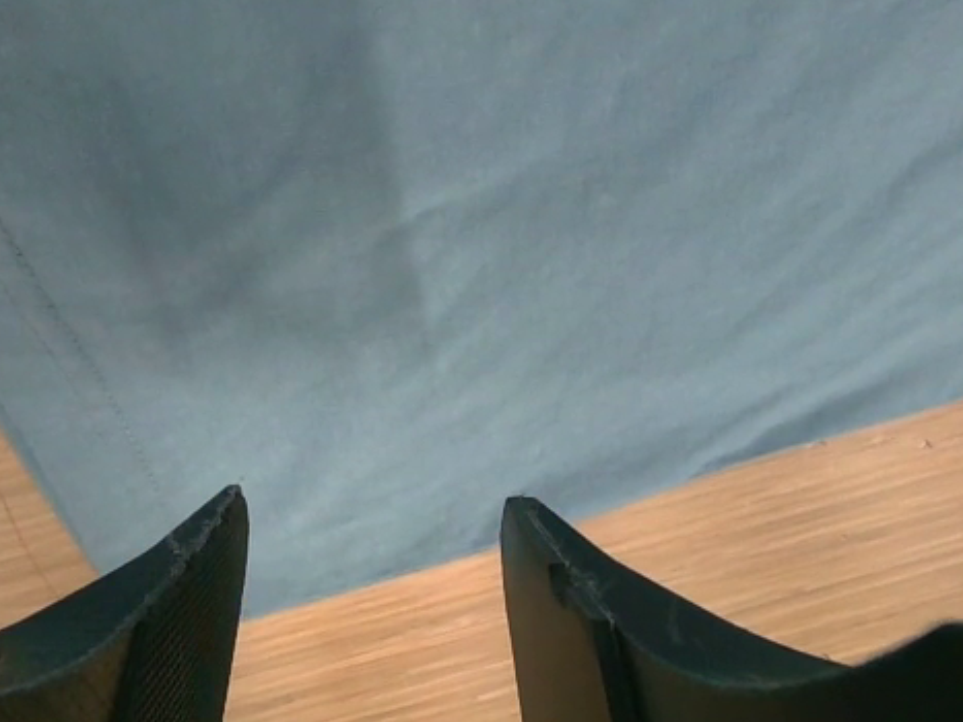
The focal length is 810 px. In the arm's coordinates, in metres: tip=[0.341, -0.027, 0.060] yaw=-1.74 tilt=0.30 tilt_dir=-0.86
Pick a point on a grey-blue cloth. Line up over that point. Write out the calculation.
Grey-blue cloth: at (384, 219)
Going straight down, the gripper lands at: (339, 360)
Error right in the image ~ 0.010 m
Error up in the image ~ 0.035 m
Image right, in the arm's axes = (cos(yaw), sin(yaw)) = (cos(-1.74), sin(-1.74)) = (-0.168, -0.986)
Image up, in the arm's axes = (-sin(yaw), cos(yaw)) = (0.986, -0.168)
Move = error right * image right + error up * image up = 0.010 * (-0.168, -0.986) + 0.035 * (0.986, -0.168) = (0.033, -0.016) m
Target = tip + move = (0.341, -0.027) + (0.033, -0.016) = (0.374, -0.043) m
Distance to move = sqrt(0.033**2 + (-0.016)**2) = 0.037 m
Lined up before the move (within 0.02 m)? 0.037 >= 0.02, so no
